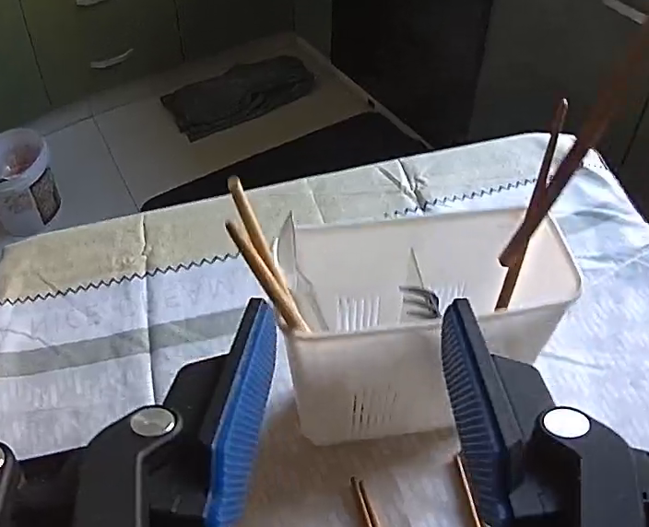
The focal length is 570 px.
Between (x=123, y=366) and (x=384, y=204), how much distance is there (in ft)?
0.861

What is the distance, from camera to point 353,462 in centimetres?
36.2

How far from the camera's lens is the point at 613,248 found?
465 mm

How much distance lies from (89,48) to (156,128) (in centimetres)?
33.5

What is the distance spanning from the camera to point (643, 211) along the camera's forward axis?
0.971 metres

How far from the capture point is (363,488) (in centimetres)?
34.9

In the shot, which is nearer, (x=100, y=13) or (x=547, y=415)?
(x=547, y=415)

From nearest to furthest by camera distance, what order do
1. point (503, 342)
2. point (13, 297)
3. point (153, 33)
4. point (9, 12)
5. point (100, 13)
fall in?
point (503, 342)
point (13, 297)
point (9, 12)
point (100, 13)
point (153, 33)

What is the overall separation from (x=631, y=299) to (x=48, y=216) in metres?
1.452

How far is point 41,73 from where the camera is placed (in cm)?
150.9

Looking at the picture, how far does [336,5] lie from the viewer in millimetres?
1569

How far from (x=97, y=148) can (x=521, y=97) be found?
1.254 meters

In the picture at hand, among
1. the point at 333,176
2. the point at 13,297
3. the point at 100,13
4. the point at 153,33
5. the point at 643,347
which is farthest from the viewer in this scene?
the point at 153,33

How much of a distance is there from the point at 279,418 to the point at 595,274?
28.8 cm

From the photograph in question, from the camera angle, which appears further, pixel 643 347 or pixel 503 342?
pixel 643 347

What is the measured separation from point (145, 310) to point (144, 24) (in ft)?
4.765

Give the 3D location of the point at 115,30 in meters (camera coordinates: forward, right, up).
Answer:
(1.551, -0.652, 0.690)

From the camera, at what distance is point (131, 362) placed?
1.335ft

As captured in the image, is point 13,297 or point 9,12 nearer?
point 13,297

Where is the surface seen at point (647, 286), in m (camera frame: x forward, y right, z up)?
(0.438, 0.279, -0.029)

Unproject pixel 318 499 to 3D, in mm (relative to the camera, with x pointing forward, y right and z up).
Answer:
(346, -5, -154)

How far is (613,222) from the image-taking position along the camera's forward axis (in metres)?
0.485

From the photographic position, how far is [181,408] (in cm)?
9.0
